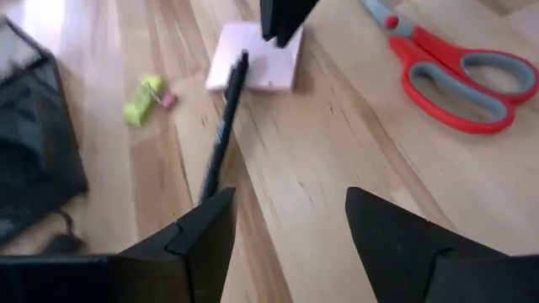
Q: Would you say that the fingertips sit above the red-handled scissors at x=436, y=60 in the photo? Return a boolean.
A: False
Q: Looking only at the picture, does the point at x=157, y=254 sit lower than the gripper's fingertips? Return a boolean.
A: True
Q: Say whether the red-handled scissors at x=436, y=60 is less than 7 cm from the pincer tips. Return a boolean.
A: False
